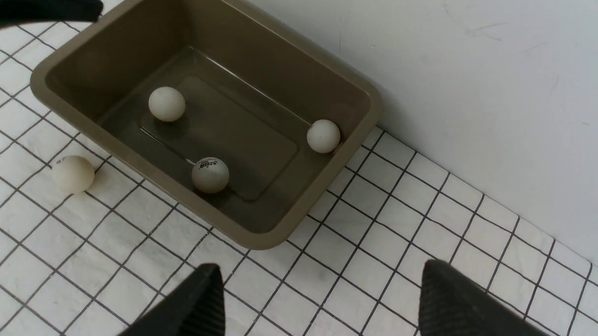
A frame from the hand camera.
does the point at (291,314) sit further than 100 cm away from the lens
Nope.
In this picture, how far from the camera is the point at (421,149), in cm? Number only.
56.2
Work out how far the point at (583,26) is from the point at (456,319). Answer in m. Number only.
0.343
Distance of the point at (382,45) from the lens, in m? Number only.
0.482
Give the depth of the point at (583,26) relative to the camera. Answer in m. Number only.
0.344
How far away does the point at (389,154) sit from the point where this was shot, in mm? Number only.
559
